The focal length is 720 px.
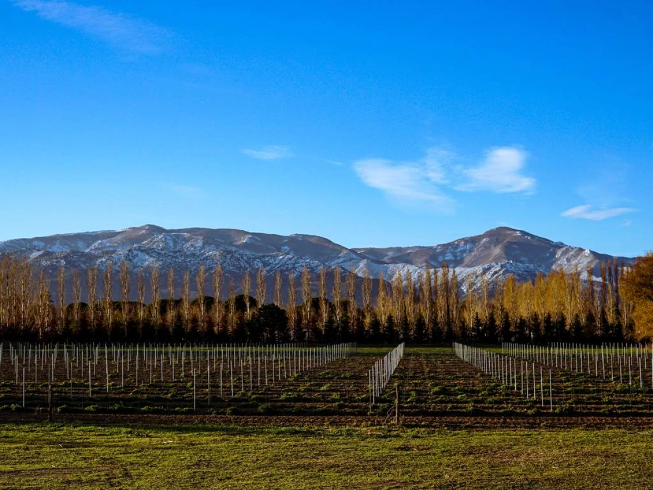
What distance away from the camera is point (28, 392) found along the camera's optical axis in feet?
85.2

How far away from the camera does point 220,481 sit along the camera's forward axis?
35.0 ft

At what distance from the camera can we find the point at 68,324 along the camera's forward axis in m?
73.8

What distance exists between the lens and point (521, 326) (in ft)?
259

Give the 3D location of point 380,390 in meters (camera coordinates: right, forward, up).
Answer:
(1.95, 25.81, -5.24)

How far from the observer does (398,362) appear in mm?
43969

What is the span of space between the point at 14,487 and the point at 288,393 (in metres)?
15.8

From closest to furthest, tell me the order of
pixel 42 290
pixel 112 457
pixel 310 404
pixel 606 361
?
pixel 112 457, pixel 310 404, pixel 606 361, pixel 42 290

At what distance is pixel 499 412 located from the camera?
2038cm

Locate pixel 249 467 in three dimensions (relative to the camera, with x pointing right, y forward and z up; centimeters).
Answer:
(-126, 1175, -365)

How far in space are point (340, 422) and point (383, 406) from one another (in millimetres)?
2957

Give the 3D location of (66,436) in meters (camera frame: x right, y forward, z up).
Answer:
(-5.64, 15.54, -4.14)

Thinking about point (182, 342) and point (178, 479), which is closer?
point (178, 479)

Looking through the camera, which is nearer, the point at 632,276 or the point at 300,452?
the point at 300,452

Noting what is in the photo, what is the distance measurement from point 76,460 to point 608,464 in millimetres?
8966

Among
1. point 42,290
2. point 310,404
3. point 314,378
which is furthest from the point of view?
point 42,290

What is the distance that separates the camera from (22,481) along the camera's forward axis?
10.5 m

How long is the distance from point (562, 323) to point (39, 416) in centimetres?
6778

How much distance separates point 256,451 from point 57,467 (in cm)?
355

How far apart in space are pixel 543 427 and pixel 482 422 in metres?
1.61

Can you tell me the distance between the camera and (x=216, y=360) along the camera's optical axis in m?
46.1

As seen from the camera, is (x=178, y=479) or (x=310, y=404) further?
(x=310, y=404)

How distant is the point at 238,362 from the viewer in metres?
45.1
